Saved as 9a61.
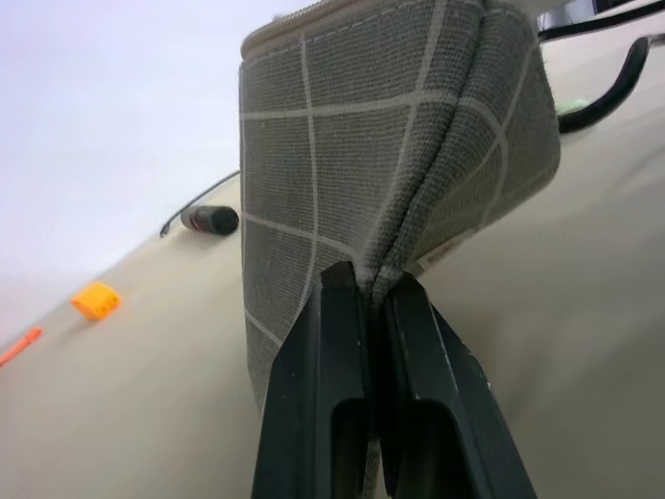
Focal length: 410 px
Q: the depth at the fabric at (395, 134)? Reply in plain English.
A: The estimated depth of the fabric at (395, 134) from the camera is 88 mm.
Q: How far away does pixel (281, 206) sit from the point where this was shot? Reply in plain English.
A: Along the camera's viewing axis, pixel (281, 206) is 144 mm out.
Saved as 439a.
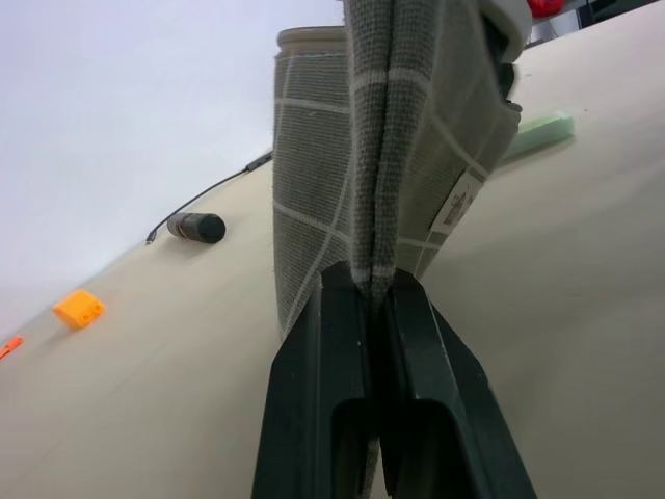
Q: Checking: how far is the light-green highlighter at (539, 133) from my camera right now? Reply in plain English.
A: Relative to the camera, the light-green highlighter at (539, 133) sits at a depth of 280 mm.
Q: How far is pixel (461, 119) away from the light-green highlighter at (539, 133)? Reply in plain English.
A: Between pixel (461, 119) and the light-green highlighter at (539, 133), the distance is 195 mm.
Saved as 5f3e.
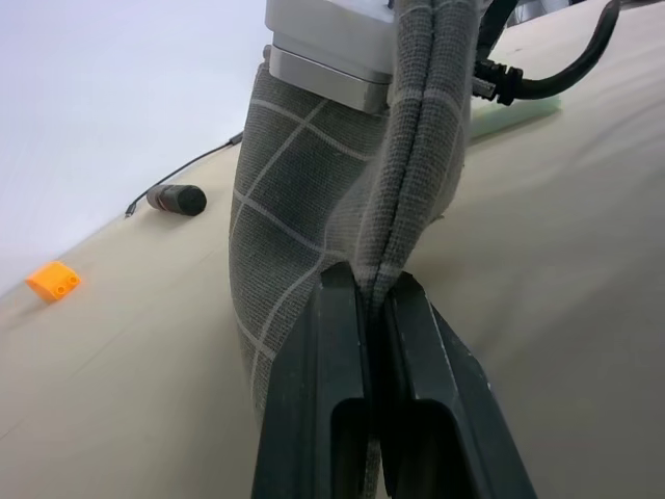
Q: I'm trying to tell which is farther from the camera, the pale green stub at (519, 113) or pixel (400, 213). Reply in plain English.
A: When the pale green stub at (519, 113) and pixel (400, 213) are compared by camera distance, the farther is the pale green stub at (519, 113).
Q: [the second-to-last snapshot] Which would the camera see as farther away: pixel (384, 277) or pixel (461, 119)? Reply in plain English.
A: Checking pixel (384, 277) against pixel (461, 119), the farther from the camera turns out to be pixel (461, 119).
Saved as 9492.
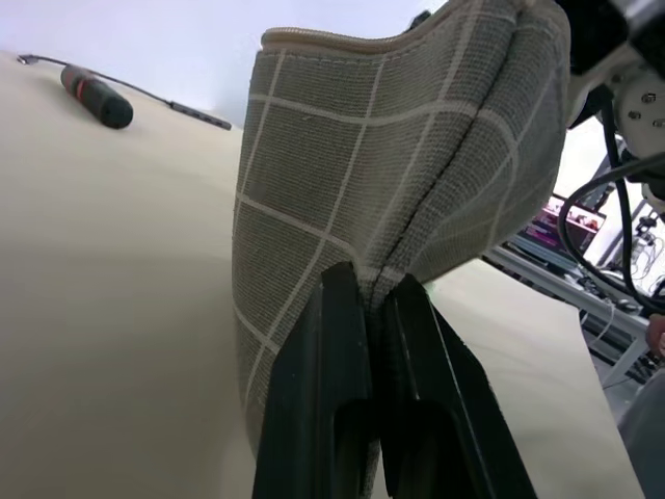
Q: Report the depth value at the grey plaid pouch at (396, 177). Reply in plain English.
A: The depth of the grey plaid pouch at (396, 177) is 84 mm.
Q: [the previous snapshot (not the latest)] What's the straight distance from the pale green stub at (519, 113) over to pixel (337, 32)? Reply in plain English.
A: A straight line from the pale green stub at (519, 113) to pixel (337, 32) would be 212 mm long.
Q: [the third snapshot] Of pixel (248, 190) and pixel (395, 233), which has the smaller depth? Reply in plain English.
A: In the comparison between pixel (248, 190) and pixel (395, 233), the closer to the camera is pixel (395, 233).
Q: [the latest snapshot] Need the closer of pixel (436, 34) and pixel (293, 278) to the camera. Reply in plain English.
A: Looking at pixel (436, 34) and pixel (293, 278), the camera sits closer to pixel (436, 34).
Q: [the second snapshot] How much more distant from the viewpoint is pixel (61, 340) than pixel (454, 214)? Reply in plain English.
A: Along the optical axis, pixel (61, 340) is offset behind pixel (454, 214) by 292 mm.
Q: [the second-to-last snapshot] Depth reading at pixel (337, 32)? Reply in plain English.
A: Seen from the camera, pixel (337, 32) lies at a depth of 114 mm.
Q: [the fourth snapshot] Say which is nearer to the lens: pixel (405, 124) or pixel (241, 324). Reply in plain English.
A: Pixel (405, 124) and pixel (241, 324) differ in depth, and the closer of them is pixel (405, 124).
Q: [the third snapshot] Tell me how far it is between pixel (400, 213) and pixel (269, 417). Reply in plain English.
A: The estimated distance from pixel (269, 417) to pixel (400, 213) is 41 mm.
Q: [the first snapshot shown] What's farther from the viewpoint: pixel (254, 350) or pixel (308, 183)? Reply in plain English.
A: Of pixel (254, 350) and pixel (308, 183), the one with the larger depth is pixel (254, 350).
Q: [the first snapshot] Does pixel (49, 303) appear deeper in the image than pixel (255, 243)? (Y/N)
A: Y.
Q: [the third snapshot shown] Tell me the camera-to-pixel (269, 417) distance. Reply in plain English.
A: In camera coordinates, pixel (269, 417) has a depth of 59 mm.
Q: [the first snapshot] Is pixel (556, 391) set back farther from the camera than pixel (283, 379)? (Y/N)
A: Y.
